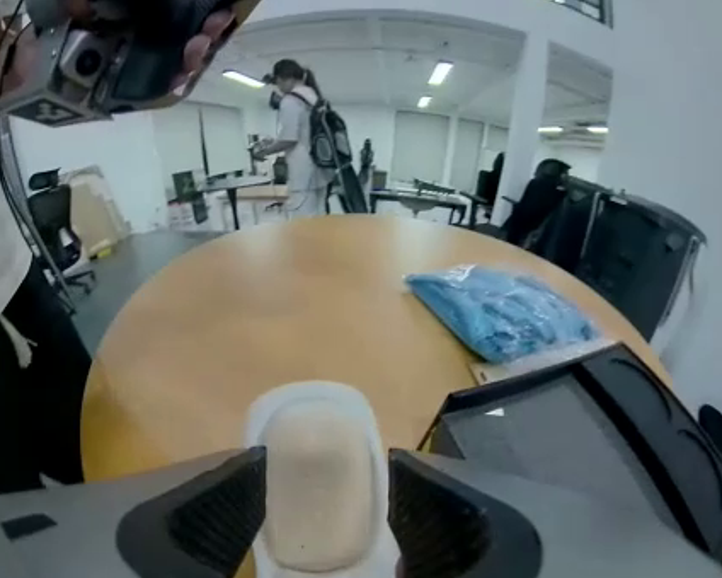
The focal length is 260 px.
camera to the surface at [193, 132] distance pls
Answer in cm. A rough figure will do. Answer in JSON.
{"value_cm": 371}

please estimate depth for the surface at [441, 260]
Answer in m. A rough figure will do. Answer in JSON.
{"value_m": 0.55}

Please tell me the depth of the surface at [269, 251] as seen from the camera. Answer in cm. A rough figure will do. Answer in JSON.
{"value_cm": 52}

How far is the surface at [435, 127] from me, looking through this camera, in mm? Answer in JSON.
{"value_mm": 6068}

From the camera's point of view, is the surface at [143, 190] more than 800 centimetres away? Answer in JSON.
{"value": false}

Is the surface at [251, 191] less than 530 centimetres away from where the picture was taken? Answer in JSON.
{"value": true}

